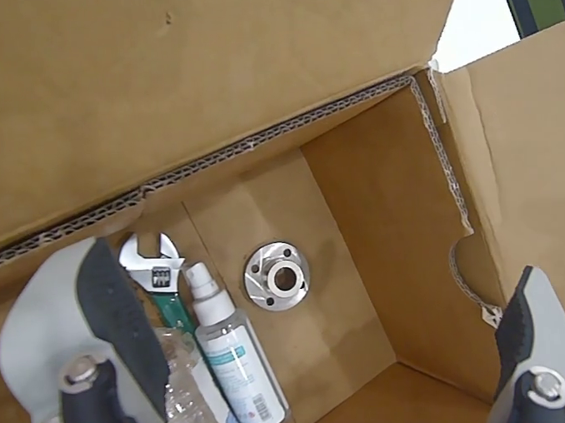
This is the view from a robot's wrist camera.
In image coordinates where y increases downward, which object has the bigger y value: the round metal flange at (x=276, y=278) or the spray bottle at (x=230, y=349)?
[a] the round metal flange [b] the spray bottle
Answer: b
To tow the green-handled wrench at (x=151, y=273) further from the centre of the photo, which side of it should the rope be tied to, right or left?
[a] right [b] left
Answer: b
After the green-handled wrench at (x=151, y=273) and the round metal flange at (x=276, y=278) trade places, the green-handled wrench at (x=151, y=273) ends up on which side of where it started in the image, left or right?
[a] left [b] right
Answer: b
